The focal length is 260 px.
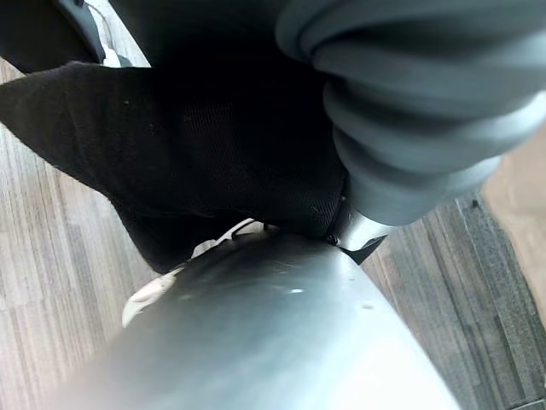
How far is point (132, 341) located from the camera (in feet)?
0.256

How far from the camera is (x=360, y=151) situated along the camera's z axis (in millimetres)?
70

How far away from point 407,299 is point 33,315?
2.689ft

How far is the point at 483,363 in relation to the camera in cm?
62.6

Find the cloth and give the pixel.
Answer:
(214, 145)

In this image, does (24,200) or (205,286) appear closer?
(205,286)

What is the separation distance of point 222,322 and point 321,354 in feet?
0.097

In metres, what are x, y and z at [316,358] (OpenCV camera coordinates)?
(0.009, 0.037, 0.066)

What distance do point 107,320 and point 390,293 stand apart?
24.88 inches

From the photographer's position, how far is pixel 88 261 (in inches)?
21.72

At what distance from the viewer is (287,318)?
0.250 ft

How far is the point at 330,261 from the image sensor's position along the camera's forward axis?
0.323 feet

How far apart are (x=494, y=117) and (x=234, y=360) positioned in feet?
0.259

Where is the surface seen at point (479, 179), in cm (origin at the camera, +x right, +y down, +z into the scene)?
(5.2, -0.9, 6.7)

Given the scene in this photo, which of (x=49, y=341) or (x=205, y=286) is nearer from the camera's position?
(x=205, y=286)

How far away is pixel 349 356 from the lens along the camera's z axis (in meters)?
0.068

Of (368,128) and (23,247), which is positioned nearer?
(368,128)

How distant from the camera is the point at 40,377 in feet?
1.695
